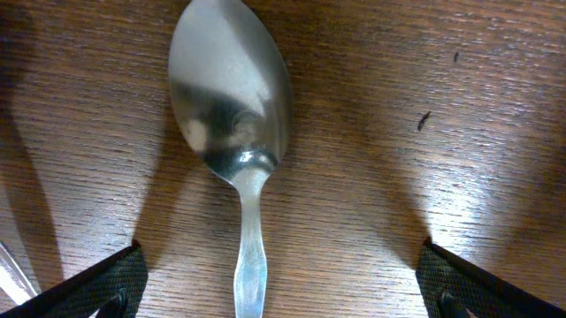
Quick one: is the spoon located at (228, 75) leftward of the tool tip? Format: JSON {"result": true}
